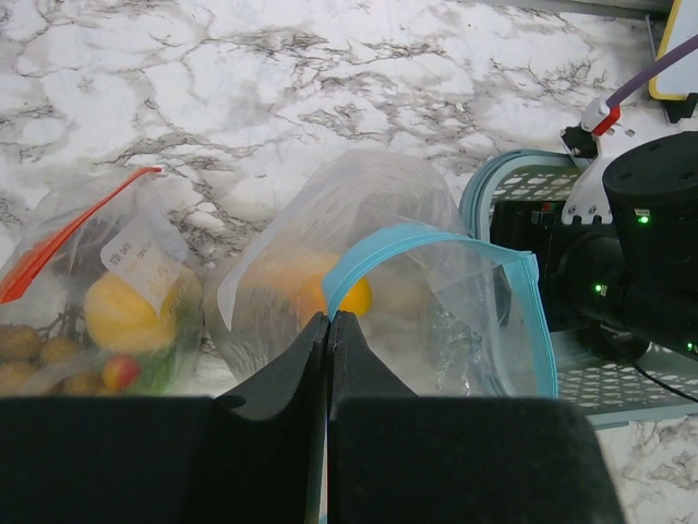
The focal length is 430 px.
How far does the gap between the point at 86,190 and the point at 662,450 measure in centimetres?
67.5

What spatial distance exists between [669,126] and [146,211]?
0.652 meters

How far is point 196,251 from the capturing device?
0.410 meters

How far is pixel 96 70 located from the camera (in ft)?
1.359

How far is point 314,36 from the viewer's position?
0.474 meters

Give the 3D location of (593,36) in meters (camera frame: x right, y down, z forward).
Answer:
(0.324, -0.310, 0.567)

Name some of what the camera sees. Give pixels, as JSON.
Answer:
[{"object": "red zipper", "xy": [41, 255]}, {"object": "orange-yellow mango", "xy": [351, 295]}, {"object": "clear zip-top bag", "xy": [436, 246]}]

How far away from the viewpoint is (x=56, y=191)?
1.266 ft

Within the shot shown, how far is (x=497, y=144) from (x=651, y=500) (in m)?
0.443

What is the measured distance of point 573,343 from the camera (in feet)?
1.084

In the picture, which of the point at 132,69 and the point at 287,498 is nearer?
the point at 287,498

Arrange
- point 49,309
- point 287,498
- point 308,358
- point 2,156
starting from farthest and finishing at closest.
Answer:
point 2,156 → point 49,309 → point 308,358 → point 287,498

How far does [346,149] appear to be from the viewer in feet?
1.511

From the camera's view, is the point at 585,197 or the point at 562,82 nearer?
the point at 585,197

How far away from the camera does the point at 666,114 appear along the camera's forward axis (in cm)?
57.1

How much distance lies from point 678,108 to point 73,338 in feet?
2.350

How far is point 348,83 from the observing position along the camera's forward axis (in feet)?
1.554

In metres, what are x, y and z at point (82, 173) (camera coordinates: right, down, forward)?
(-0.254, -0.089, 0.397)
